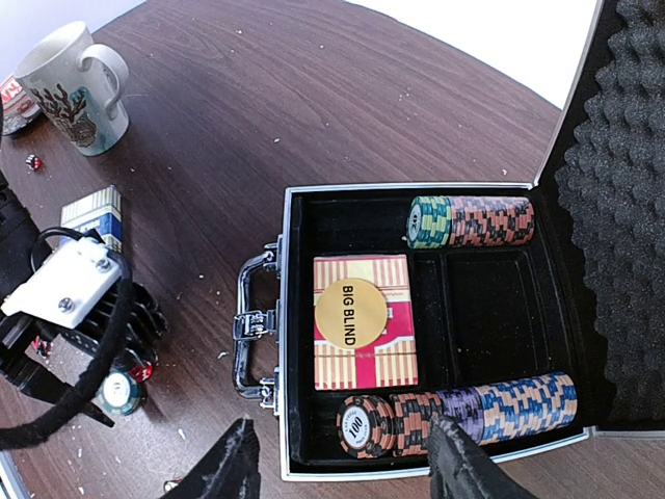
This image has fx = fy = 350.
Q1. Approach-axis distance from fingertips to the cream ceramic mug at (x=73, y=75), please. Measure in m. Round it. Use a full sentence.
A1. Along where the gripper points, the separation between its tips and the cream ceramic mug at (x=73, y=75) is 0.23 meters.

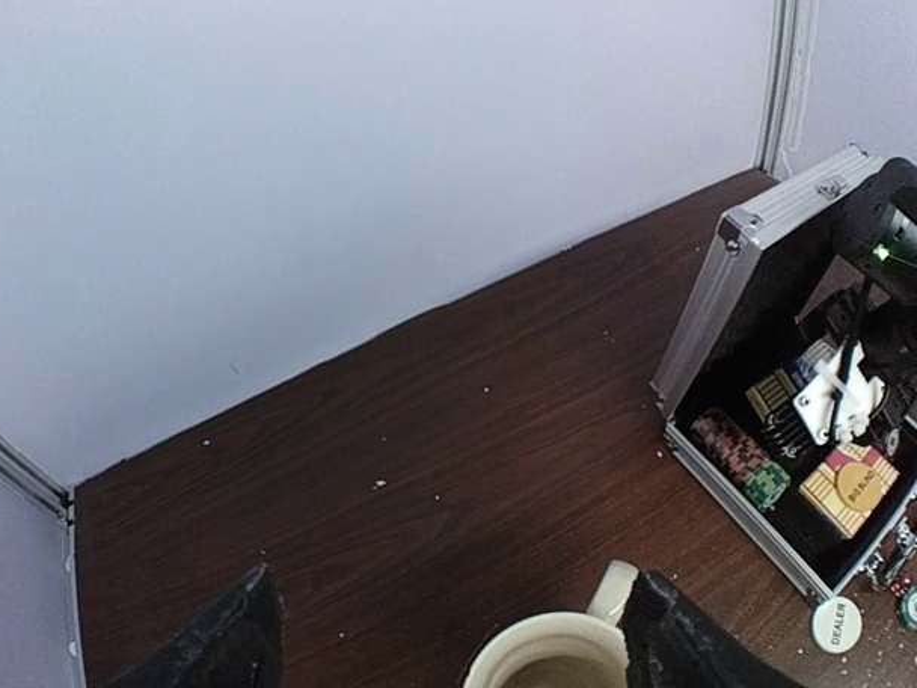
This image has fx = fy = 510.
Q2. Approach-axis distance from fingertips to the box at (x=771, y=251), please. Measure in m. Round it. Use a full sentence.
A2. Along where the gripper points, the separation between its tips and the box at (x=771, y=251) is 0.18 meters.

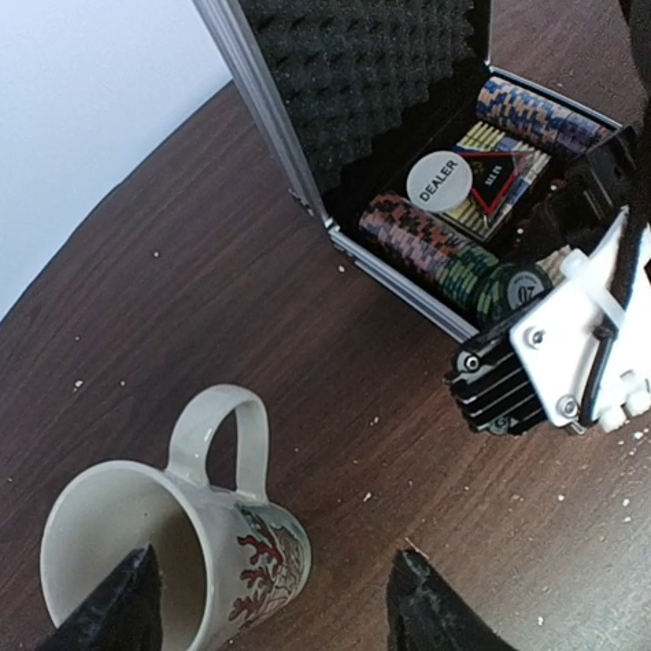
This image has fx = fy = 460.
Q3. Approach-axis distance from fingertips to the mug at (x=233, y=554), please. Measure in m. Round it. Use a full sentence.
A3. Along where the gripper points, the separation between its tips and the mug at (x=233, y=554) is 0.05 meters.

